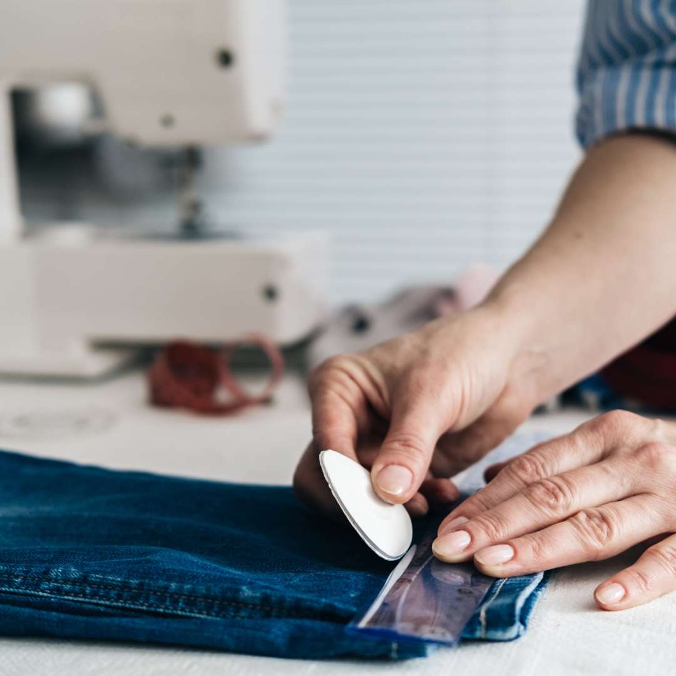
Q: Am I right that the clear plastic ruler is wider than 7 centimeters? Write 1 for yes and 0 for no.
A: 0
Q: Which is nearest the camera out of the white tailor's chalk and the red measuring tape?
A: white tailor's chalk
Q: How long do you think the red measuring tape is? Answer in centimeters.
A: 9.3
